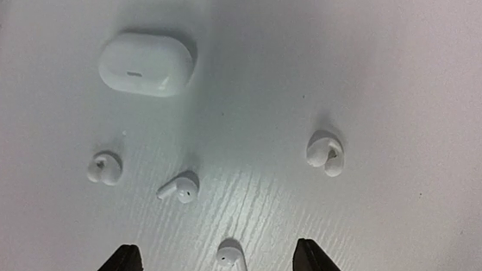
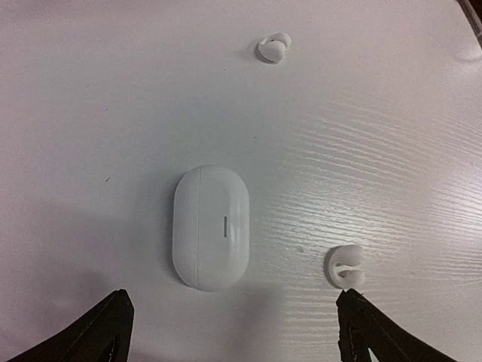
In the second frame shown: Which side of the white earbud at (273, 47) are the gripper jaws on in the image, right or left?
left

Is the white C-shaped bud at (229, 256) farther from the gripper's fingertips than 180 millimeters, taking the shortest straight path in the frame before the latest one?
No

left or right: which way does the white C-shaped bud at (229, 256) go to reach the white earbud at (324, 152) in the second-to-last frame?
right

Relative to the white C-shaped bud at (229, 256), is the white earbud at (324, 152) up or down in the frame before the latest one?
up

